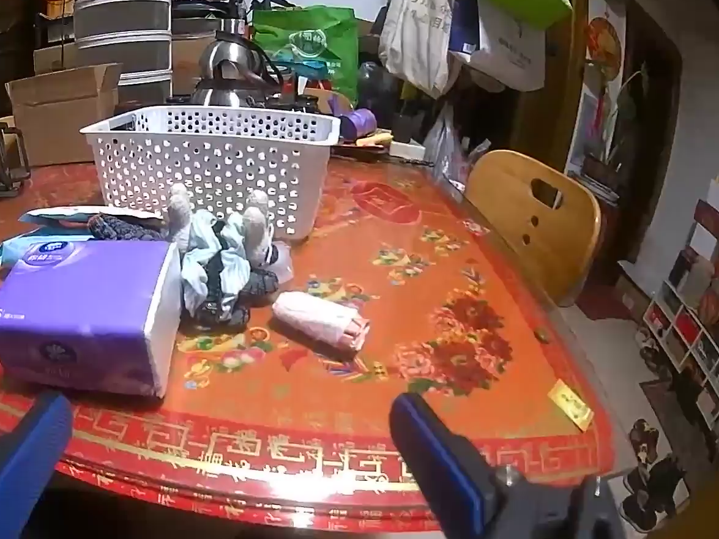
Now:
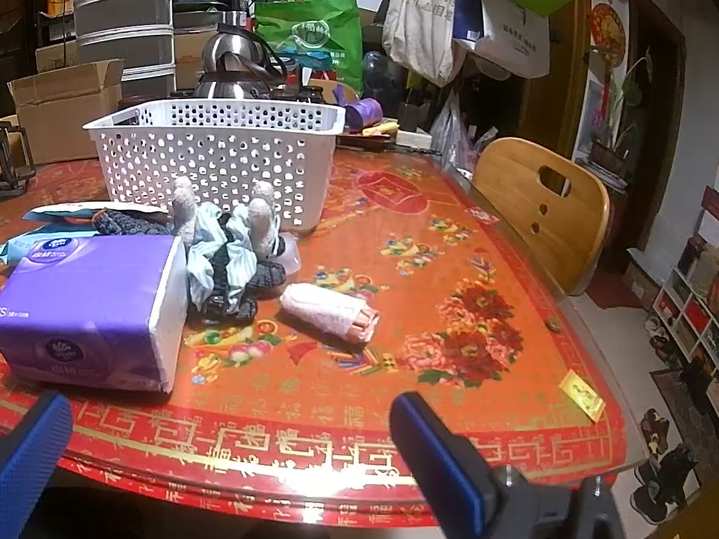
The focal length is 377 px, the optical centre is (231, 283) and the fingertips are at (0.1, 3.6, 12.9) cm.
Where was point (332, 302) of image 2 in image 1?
[324, 311]
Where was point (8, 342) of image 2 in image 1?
[2, 344]
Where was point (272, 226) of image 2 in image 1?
[266, 234]
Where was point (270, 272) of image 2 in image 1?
[263, 280]
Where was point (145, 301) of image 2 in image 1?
[141, 306]
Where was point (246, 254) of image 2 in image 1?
[240, 262]
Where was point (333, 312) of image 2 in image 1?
[324, 320]
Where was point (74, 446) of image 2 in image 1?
[68, 448]
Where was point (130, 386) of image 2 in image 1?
[124, 389]
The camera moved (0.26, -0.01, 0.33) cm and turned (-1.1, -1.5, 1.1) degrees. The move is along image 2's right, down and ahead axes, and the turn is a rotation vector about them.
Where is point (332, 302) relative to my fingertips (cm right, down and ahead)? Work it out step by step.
Same point in image 1: (324, 311)
Lens distortion: small
With the camera's turn undone = (324, 311) rotated by (1.1, 1.5, -1.1) degrees = (335, 302)
Parallax in x = 335 − 332 = 3 px, too small to triangulate
Depth by eye ≈ 27.9 cm
Right of the camera ≈ 7.7 cm
Down from the camera ≈ 1.5 cm
From the fingertips = (right, down, depth) − fingertips = (7.7, 1.5, 27.9) − (0.1, 3.6, 12.9) = (7.6, -2.1, 15.0) cm
Is that point where the fingertips would close? no
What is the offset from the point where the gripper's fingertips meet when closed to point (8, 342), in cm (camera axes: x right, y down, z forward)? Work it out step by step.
Same point in image 1: (2, 344)
Lens distortion: too large to triangulate
Depth by eye ≈ 21.1 cm
Right of the camera ≈ -14.4 cm
Down from the camera ≈ 3.8 cm
From the fingertips = (right, down, depth) − fingertips = (-14.4, 3.8, 21.1) − (0.1, 3.6, 12.9) = (-14.5, 0.2, 8.2) cm
Is that point where the fingertips would close? no
